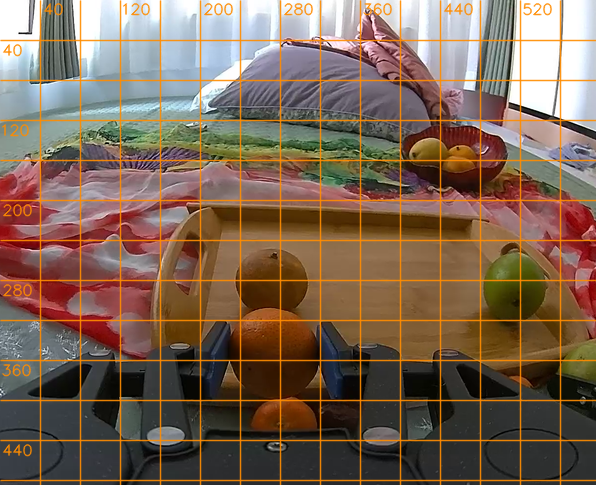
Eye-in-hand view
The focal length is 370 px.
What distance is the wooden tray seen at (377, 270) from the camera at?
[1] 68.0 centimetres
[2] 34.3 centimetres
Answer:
[2]
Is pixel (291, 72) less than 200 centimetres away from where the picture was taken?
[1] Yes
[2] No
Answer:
[1]
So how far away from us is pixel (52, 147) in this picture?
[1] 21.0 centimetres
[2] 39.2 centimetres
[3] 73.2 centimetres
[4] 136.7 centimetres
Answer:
[3]
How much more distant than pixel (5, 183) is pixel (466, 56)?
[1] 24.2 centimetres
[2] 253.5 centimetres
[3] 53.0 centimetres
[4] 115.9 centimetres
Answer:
[4]
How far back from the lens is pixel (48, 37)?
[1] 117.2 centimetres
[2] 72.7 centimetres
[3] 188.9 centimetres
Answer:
[1]
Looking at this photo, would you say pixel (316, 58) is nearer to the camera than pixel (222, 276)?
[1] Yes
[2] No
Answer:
[2]
